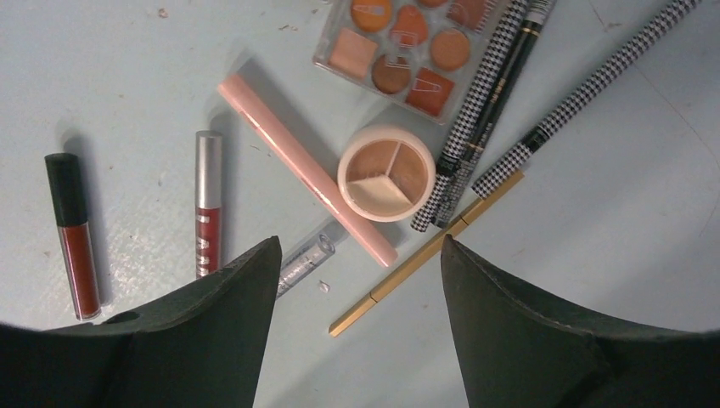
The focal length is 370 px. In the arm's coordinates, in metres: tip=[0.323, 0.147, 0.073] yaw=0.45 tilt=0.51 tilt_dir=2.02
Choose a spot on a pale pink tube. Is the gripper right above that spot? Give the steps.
Pale pink tube: pixel (236, 91)
Going straight down, the gripper lands at: (359, 205)
Offset right in the image ≈ -0.058 m
Offset up in the image ≈ 0.056 m
Image right, in the arm's axes = (cos(yaw), sin(yaw)) = (cos(0.45), sin(0.45)) = (0.900, 0.435)
Image up, in the arm's axes = (-sin(yaw), cos(yaw)) = (-0.435, 0.900)
Move = offset right · image right + offset up · image up = -0.058 · (0.900, 0.435) + 0.056 · (-0.435, 0.900) = (-0.077, 0.025) m
Target = tip + move = (0.323, 0.147) + (-0.077, 0.025) = (0.246, 0.172) m
Distance to move = √((-0.077)² + 0.025²) = 0.081 m
Lined up (within 0.02 m)? 0.081 ≥ 0.02, so no
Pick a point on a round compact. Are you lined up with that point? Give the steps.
Round compact: pixel (385, 169)
Going straight down, the gripper lands at: (359, 205)
Offset right in the image ≈ 0.014 m
Offset up in the image ≈ 0.018 m
Image right, in the arm's axes = (cos(yaw), sin(yaw)) = (cos(0.45), sin(0.45)) = (0.900, 0.435)
Image up, in the arm's axes = (-sin(yaw), cos(yaw)) = (-0.435, 0.900)
Move = offset right · image right + offset up · image up = 0.014 · (0.900, 0.435) + 0.018 · (-0.435, 0.900) = (0.005, 0.022) m
Target = tip + move = (0.323, 0.147) + (0.005, 0.022) = (0.328, 0.169) m
Distance to move = √(0.005² + 0.022²) = 0.023 m
Lined up (within 0.02 m)? 0.023 ≥ 0.02, so no
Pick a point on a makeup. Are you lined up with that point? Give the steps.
Makeup: pixel (61, 161)
Going straight down, the gripper lands at: (359, 205)
Offset right in the image ≈ -0.153 m
Offset up in the image ≈ 0.022 m
Image right, in the arm's axes = (cos(yaw), sin(yaw)) = (cos(0.45), sin(0.45)) = (0.900, 0.435)
Image up, in the arm's axes = (-sin(yaw), cos(yaw)) = (-0.435, 0.900)
Move = offset right · image right + offset up · image up = -0.153 · (0.900, 0.435) + 0.022 · (-0.435, 0.900) = (-0.147, -0.047) m
Target = tip + move = (0.323, 0.147) + (-0.147, -0.047) = (0.176, 0.100) m
Distance to move = √((-0.147)² + (-0.047)²) = 0.154 m
Lined up (within 0.02 m)? 0.154 ≥ 0.02, so no
